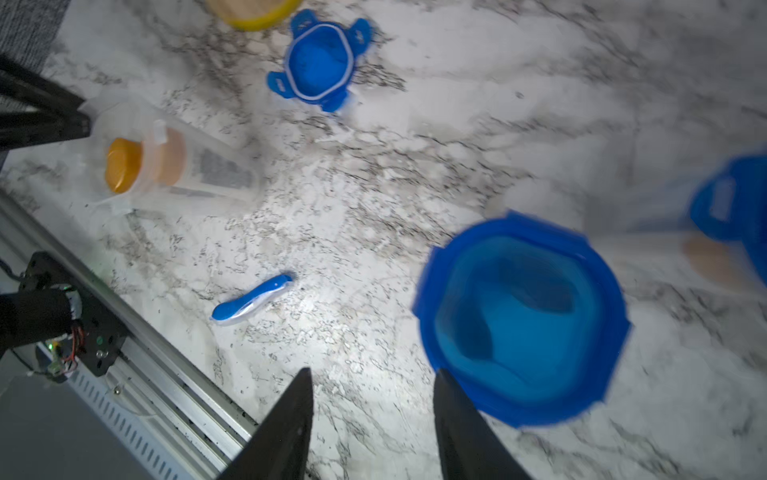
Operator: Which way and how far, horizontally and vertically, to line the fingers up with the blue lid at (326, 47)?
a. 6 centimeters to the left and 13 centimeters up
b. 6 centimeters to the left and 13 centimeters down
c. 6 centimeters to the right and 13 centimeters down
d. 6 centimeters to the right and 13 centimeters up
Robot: a. 6 centimeters to the left and 13 centimeters up
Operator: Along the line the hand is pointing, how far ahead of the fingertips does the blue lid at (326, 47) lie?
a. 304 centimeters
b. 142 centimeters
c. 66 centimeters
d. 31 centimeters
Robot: d. 31 centimeters
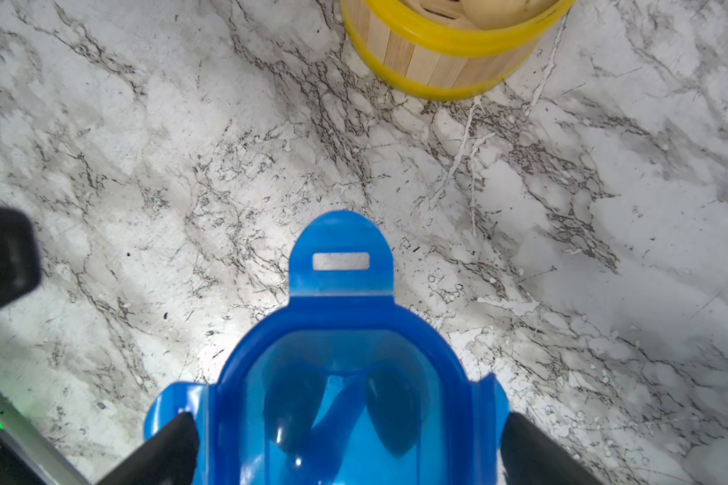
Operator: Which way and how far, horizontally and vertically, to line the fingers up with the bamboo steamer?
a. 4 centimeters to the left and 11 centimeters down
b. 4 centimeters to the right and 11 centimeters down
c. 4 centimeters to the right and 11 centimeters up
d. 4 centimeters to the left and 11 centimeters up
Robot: c. 4 centimeters to the right and 11 centimeters up
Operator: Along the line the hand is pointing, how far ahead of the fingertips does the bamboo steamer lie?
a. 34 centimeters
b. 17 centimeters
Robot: b. 17 centimeters
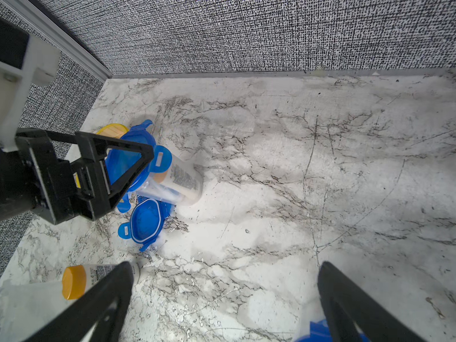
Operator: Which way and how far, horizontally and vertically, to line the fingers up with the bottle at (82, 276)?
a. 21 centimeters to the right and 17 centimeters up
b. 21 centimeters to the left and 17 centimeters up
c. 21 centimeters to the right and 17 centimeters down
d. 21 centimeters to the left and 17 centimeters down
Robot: d. 21 centimeters to the left and 17 centimeters down
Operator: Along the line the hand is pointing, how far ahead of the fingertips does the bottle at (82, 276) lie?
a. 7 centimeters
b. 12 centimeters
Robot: b. 12 centimeters
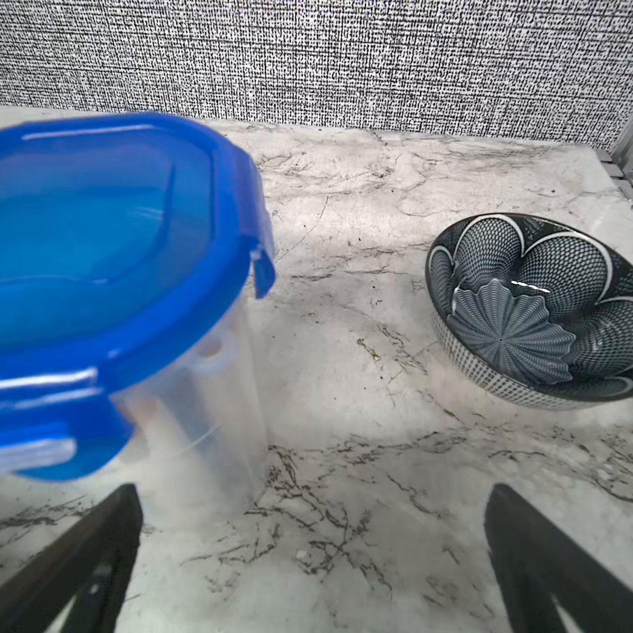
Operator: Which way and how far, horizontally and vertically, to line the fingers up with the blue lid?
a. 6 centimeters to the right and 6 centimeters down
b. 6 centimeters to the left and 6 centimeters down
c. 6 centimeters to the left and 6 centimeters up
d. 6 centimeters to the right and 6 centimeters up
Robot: c. 6 centimeters to the left and 6 centimeters up
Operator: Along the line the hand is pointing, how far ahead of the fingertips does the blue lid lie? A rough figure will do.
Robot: 1 centimeter
